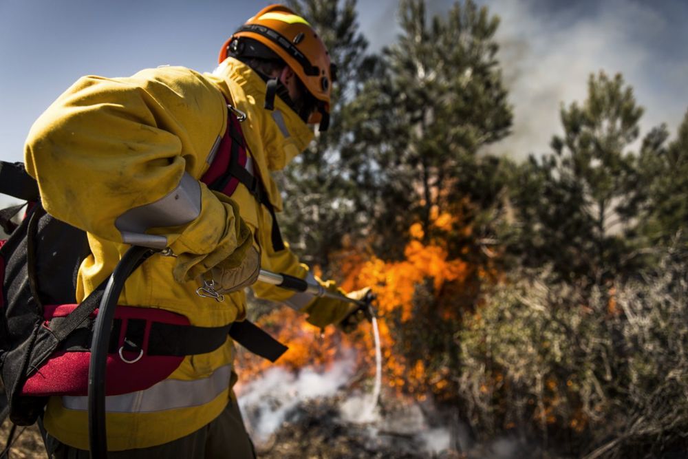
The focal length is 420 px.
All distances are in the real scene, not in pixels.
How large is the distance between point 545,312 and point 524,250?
758 cm

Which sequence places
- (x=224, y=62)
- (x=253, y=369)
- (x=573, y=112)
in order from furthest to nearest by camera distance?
(x=253, y=369), (x=573, y=112), (x=224, y=62)

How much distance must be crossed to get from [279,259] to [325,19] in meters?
13.8

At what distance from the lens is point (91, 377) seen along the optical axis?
107cm

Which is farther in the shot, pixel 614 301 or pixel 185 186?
pixel 614 301

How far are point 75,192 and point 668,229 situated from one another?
1211 centimetres

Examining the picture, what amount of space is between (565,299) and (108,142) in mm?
6015

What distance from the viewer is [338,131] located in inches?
543

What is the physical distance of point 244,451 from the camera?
197cm

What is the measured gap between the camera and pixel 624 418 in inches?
159

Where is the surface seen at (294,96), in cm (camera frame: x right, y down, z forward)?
(-26, -70, 224)

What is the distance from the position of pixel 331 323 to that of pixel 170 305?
1425 millimetres

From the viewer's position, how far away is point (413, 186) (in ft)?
47.9

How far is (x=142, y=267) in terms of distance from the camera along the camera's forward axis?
1390mm

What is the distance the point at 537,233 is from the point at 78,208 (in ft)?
41.7

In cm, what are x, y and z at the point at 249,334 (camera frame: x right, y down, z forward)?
(-50, 55, 223)

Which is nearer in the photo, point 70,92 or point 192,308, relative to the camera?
point 70,92

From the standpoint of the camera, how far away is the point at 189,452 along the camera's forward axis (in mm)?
1598

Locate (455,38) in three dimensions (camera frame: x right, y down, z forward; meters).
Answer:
(3.90, -6.67, 14.79)

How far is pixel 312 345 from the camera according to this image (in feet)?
43.2

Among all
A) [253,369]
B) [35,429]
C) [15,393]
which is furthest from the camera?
[253,369]

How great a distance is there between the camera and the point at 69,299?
1.45m

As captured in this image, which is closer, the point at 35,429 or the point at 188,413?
the point at 188,413
